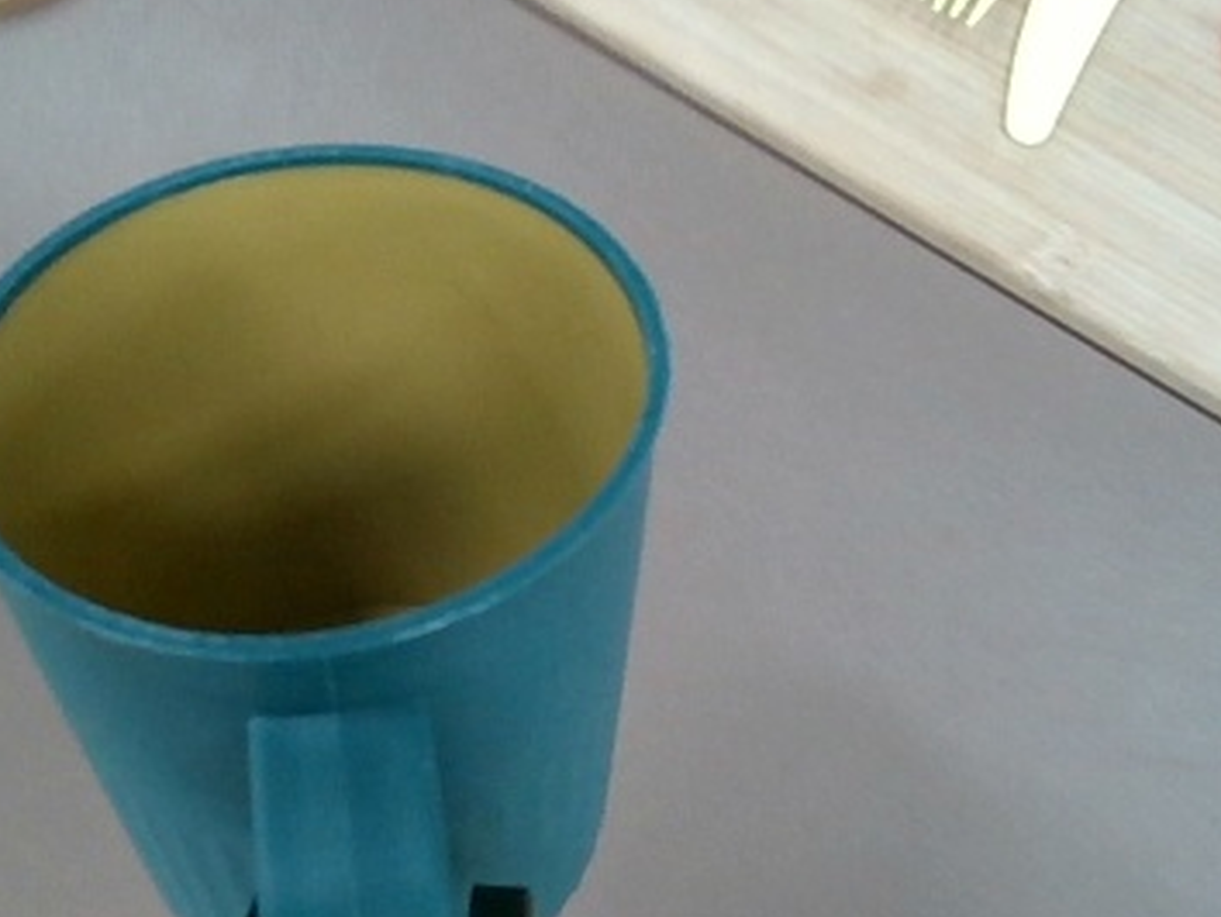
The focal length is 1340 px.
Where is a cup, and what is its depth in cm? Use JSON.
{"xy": [298, 429], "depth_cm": 19.1}
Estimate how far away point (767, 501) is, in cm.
39.4
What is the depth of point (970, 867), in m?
0.380
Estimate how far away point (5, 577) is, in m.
0.134
